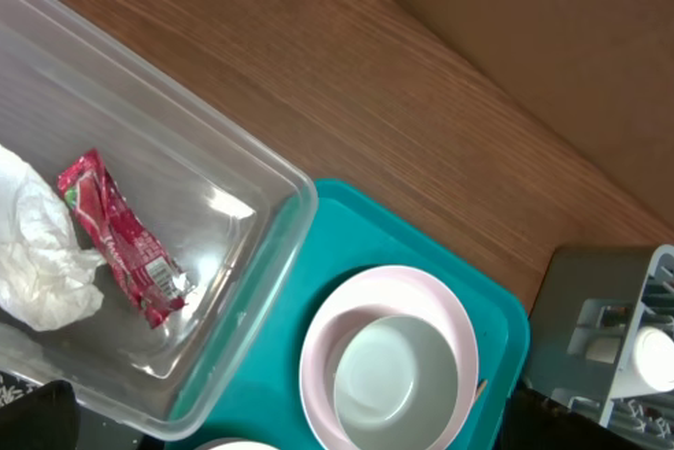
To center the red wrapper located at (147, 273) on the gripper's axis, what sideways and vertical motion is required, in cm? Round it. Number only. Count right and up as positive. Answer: [-11, -9]
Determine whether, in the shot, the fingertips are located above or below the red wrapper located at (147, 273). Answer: below
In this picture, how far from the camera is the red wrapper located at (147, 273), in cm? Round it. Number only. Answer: 34
